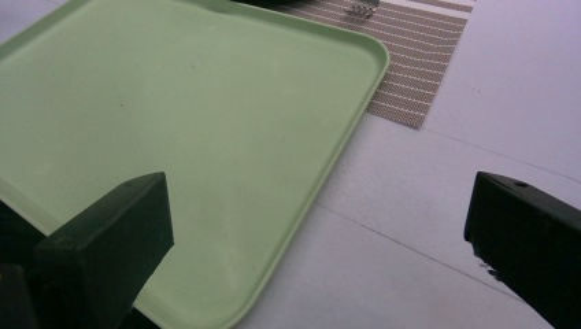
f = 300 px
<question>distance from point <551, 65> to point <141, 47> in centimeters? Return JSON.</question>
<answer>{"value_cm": 38}</answer>
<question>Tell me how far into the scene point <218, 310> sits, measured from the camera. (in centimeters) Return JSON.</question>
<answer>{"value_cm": 17}</answer>
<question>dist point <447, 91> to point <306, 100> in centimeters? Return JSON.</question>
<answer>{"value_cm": 12}</answer>
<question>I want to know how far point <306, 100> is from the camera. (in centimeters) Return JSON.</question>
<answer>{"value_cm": 25}</answer>
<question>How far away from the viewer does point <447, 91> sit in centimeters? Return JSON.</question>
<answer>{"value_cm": 24}</answer>
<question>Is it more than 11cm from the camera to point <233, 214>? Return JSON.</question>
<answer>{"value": true}</answer>
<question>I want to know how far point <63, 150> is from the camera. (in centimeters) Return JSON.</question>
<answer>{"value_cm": 24}</answer>
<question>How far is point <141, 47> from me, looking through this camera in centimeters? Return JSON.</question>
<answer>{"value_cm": 31}</answer>
